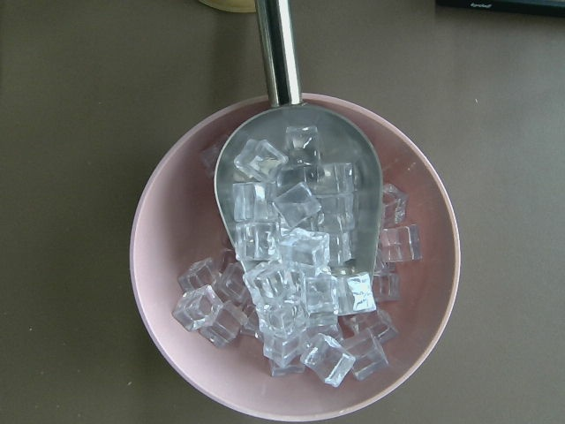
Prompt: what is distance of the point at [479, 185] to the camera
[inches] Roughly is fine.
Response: Approximately 13 inches.

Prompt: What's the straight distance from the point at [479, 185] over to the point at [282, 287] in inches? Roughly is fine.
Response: Approximately 8 inches.

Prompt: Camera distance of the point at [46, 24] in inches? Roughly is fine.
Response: Approximately 13 inches.

